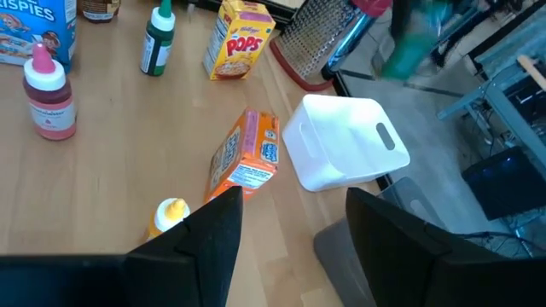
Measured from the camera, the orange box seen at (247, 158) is 26.3 centimetres away.
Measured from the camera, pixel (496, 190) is 227.6 centimetres away.
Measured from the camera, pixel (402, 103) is 260.1 centimetres away.
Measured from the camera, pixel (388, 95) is 253.8 centimetres away.
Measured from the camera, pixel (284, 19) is 64.7 centimetres away.
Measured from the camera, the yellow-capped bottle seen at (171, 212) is 22.4 centimetres away.
